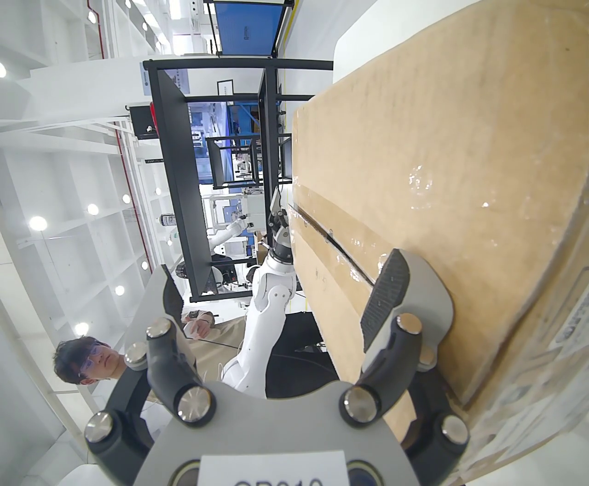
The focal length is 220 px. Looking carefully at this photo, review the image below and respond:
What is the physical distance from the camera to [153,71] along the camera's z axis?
574mm

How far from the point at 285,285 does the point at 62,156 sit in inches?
196.45

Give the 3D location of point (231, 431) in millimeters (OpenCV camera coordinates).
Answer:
(-16, 53, 60)

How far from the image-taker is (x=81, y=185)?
12.575 feet

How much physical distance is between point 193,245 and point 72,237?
427.0cm

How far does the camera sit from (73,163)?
12.111ft

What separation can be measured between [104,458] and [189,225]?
788mm

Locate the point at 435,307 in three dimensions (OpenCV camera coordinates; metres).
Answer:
(0.052, 0.024, 0.077)

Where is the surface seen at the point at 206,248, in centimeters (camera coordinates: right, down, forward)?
(-36.2, 4.5, 99.1)

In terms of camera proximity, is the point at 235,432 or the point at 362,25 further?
the point at 362,25

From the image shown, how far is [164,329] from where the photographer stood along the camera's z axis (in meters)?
0.073

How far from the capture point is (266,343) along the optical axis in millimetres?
544

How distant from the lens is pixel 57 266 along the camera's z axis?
10.710ft

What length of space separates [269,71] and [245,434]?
75.0 centimetres

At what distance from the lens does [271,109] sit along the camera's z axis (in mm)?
656

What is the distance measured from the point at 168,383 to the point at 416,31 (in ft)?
1.392

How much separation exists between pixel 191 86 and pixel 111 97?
1079mm

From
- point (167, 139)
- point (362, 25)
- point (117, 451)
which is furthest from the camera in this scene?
point (167, 139)

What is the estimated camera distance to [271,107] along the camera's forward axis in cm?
65.4

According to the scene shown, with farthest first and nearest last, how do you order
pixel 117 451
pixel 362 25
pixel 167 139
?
pixel 167 139, pixel 362 25, pixel 117 451

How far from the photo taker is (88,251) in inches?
152.06

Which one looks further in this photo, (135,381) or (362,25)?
(362,25)
